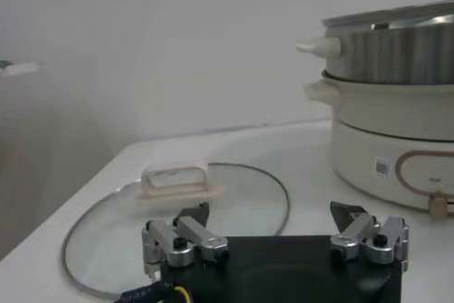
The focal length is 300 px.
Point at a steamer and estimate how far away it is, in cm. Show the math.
Location: (435, 149)
Endpoints: (420, 5), (447, 212)
Apparent size = sqrt((447 - 420)^2 + (212 - 5)^2) = 209 px
Real size ≈ 20.4 cm
Depth = focal length * real size / apparent size = 300 * 20.4 / 209 = 29.3 cm
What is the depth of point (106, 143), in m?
0.75
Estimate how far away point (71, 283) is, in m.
0.30
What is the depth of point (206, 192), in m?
0.39
